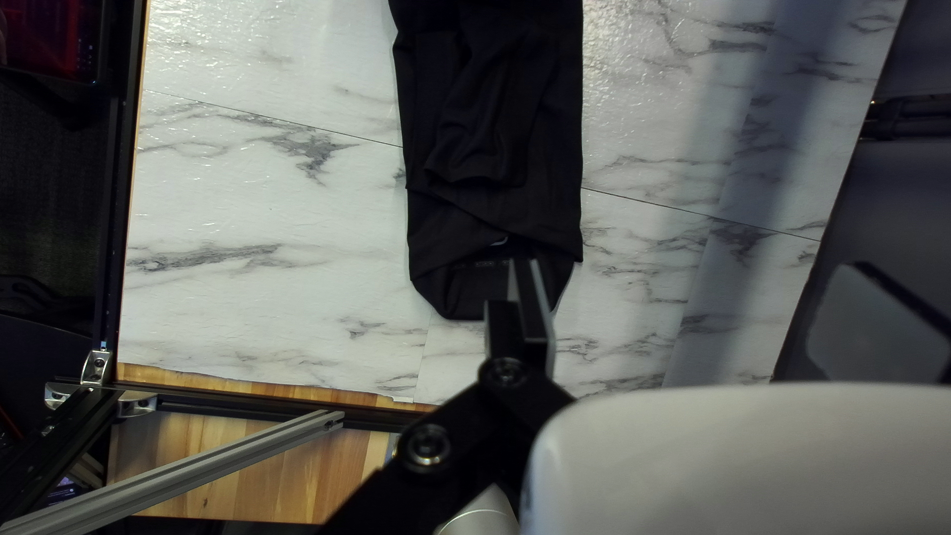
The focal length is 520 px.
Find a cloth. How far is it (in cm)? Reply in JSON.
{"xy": [487, 52], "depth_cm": 47.8}
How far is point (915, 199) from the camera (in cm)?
56.8
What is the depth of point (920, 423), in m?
0.073
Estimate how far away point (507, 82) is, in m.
0.500
